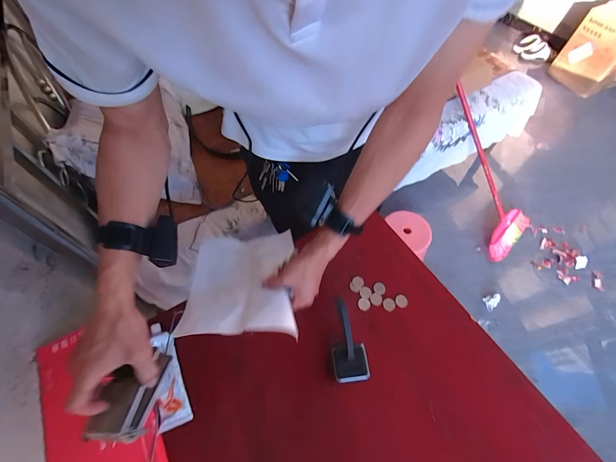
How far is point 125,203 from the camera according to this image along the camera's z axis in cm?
38.0

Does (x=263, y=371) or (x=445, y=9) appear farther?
(x=263, y=371)

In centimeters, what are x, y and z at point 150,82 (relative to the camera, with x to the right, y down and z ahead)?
(-17.7, -16.7, 32.1)

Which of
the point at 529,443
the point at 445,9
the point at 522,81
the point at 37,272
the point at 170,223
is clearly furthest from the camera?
the point at 522,81

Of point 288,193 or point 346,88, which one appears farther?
point 288,193

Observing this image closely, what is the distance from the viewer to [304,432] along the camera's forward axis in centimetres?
49.4

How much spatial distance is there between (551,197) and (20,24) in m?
2.567

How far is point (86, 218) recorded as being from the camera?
34.89 inches

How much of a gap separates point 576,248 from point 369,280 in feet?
4.610

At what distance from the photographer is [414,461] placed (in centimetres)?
47.6

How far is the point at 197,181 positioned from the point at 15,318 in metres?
0.638

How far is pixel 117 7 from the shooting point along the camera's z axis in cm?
21.9

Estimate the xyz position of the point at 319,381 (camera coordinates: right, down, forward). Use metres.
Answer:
(0.022, 0.282, 0.536)

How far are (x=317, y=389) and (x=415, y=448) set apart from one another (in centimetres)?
18.6

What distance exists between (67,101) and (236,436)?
1.320 metres

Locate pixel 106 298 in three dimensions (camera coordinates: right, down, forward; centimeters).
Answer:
(-24.6, 8.3, 34.8)

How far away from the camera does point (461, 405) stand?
511 mm

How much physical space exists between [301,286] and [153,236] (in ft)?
0.775

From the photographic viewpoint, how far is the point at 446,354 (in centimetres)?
55.1

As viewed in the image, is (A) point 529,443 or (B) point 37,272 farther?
(B) point 37,272

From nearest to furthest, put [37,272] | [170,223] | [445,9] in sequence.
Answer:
[445,9] < [170,223] < [37,272]

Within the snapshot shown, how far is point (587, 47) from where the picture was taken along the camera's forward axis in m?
1.832

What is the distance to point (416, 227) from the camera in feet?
4.101
